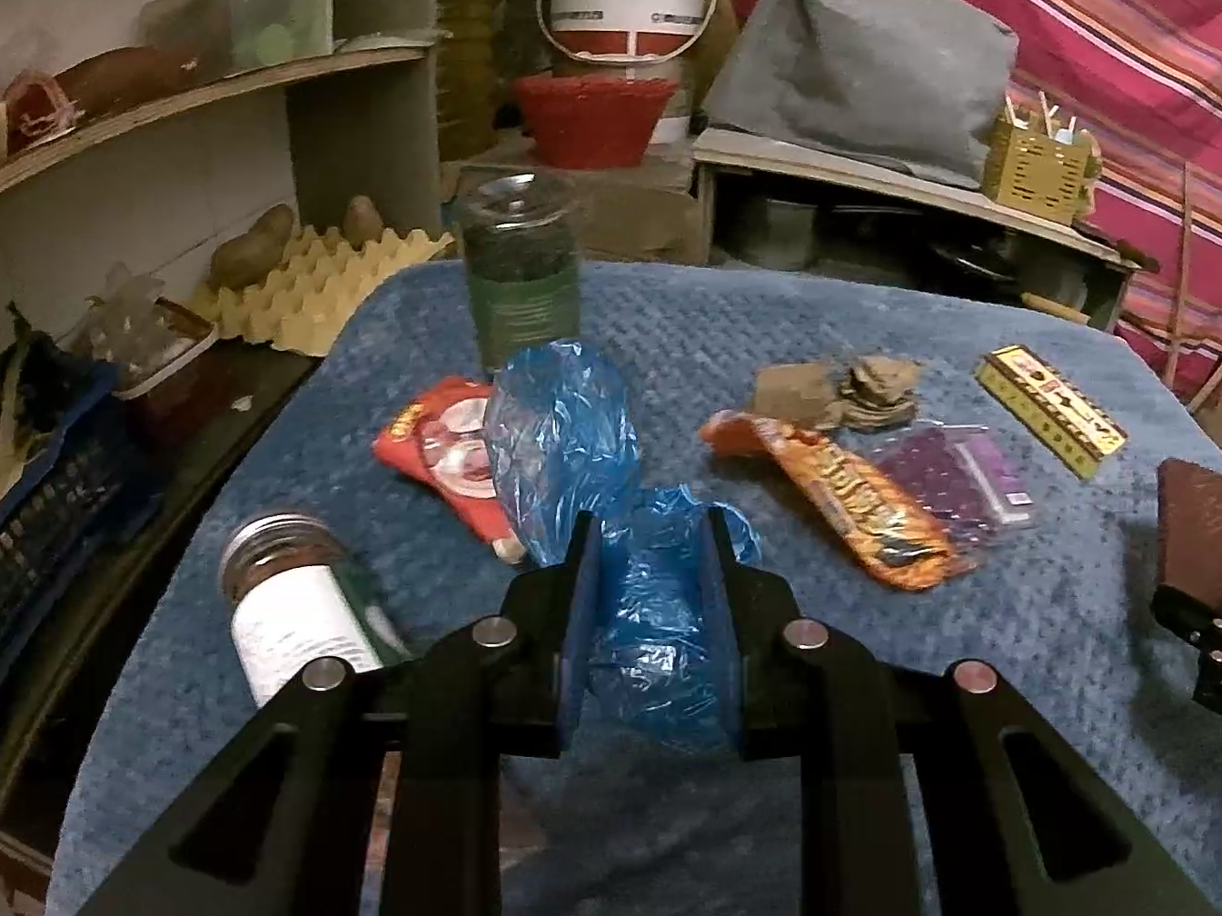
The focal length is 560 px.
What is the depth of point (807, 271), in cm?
90.7
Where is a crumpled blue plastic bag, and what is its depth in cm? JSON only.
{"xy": [558, 431], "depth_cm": 15.0}
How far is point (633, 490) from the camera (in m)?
0.147
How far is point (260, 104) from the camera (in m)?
0.578
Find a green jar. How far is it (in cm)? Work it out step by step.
Pixel: (521, 267)
Opposite edges: (466, 279), (578, 258)
Apparent span = sqrt((578 - 466)**2 + (279 - 258)**2) = 114 px
True span ~ 5.2 cm
Depth = focal length * true span / apparent span = 560 * 5.2 / 114 = 25.5 cm
